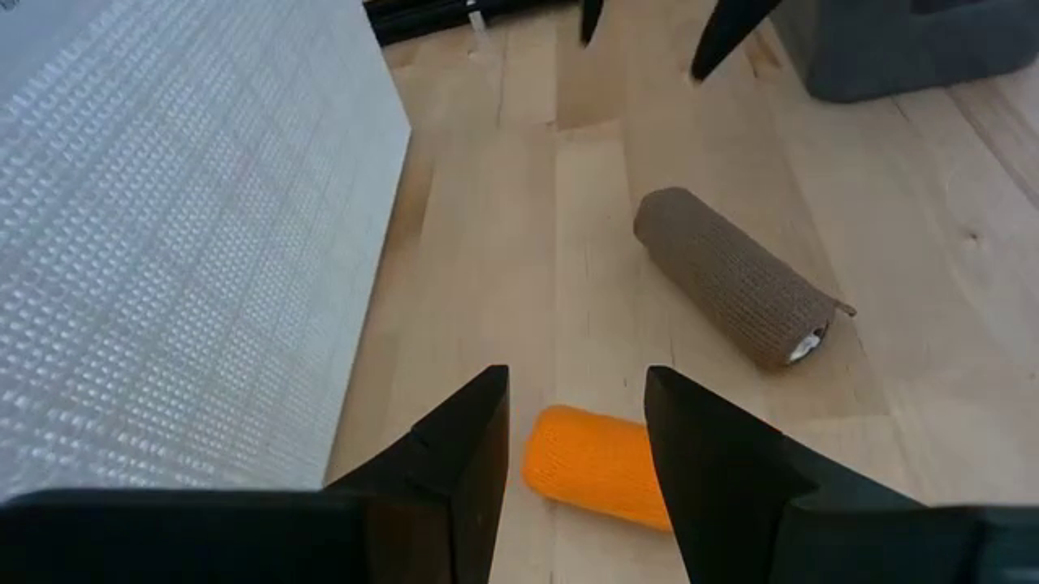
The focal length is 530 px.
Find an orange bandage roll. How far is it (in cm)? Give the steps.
Location: (590, 471)
Opposite edges: (592, 510), (618, 418)
Apparent size = √((618 - 592)² + (510 - 418)²) = 96 px
True size ≈ 3.9 cm
Depth = focal length × true size / apparent size = 530 × 3.9 / 96 = 21.5 cm
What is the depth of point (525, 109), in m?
0.44
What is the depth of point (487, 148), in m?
0.42
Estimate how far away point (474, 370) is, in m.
0.29
